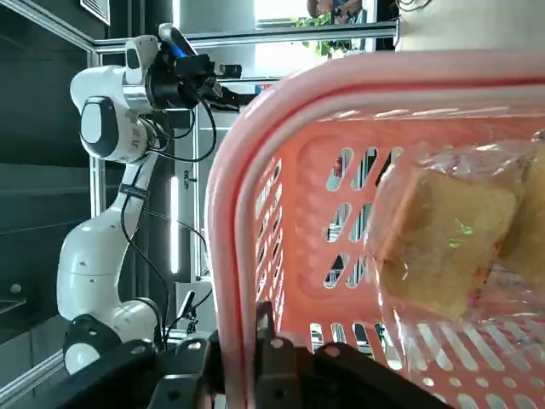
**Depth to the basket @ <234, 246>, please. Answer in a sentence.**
The depth of the basket @ <234, 246> is 10.0 centimetres.

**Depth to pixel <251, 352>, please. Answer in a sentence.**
The depth of pixel <251, 352> is 11.0 centimetres.

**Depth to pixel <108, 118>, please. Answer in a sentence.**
The depth of pixel <108, 118> is 57.2 centimetres.

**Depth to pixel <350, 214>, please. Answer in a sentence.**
The depth of pixel <350, 214> is 25.0 centimetres.

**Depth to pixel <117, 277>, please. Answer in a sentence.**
The depth of pixel <117, 277> is 64.1 centimetres.

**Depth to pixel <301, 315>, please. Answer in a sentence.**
The depth of pixel <301, 315> is 26.0 centimetres.

